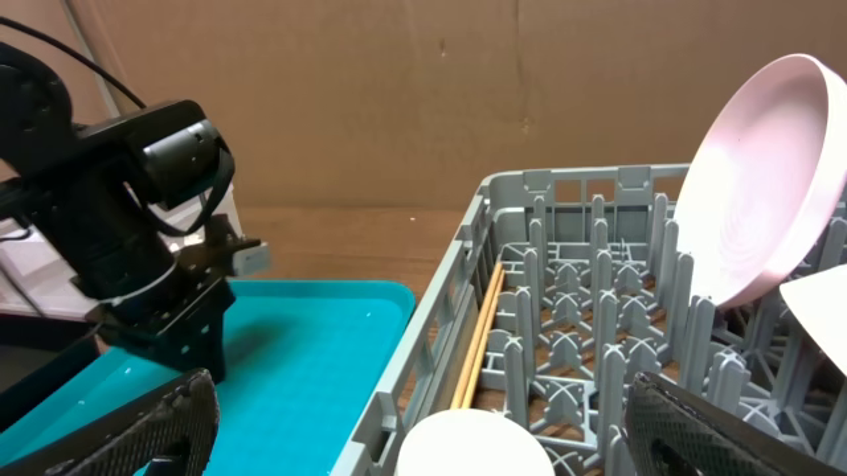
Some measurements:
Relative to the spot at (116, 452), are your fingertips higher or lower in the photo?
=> Higher
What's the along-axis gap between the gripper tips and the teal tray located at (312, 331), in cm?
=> 28.3
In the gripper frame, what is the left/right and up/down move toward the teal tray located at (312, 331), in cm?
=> 11.0 to the left, then 19.7 down
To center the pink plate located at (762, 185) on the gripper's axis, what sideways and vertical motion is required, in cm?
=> 24.5 to the right, then 2.3 down
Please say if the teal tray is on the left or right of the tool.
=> left
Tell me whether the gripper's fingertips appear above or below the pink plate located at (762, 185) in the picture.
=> Below
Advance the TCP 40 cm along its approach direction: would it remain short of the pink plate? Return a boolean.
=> False
